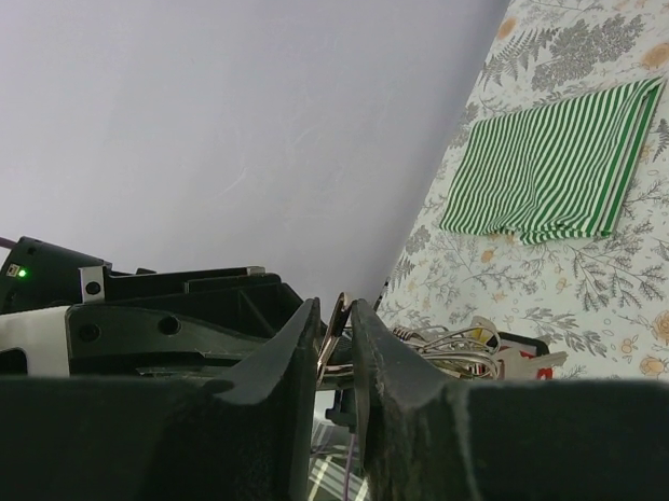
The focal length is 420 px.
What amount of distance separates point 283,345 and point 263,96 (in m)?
0.685

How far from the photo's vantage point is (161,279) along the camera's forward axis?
0.215 metres

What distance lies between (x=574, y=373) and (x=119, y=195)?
674mm

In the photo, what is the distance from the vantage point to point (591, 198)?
446 millimetres

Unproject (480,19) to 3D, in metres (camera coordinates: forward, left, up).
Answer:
(0.814, -0.283, 0.448)

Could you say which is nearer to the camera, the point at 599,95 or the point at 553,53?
the point at 599,95

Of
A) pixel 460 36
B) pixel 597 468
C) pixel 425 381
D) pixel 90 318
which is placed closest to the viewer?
pixel 597 468

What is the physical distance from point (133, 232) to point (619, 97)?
70.4 centimetres

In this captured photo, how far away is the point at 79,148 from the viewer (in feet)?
2.109

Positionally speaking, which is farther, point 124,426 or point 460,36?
point 460,36

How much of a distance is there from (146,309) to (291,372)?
0.385ft

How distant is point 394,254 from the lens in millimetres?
860

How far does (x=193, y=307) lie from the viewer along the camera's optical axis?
0.198 m

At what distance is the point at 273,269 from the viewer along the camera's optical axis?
0.783 metres

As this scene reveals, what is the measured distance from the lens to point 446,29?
0.795 meters

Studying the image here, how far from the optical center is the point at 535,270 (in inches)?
19.86

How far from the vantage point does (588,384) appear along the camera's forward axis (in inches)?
1.35

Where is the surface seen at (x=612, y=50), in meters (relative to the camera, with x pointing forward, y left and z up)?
(0.517, -0.344, 0.249)

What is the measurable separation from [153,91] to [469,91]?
0.583 meters

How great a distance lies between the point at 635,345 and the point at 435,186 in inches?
17.32

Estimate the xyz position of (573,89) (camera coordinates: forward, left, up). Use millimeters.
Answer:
(551, -315, 212)

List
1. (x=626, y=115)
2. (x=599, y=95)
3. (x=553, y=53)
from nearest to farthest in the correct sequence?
1. (x=626, y=115)
2. (x=599, y=95)
3. (x=553, y=53)

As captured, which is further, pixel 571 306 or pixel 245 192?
pixel 245 192
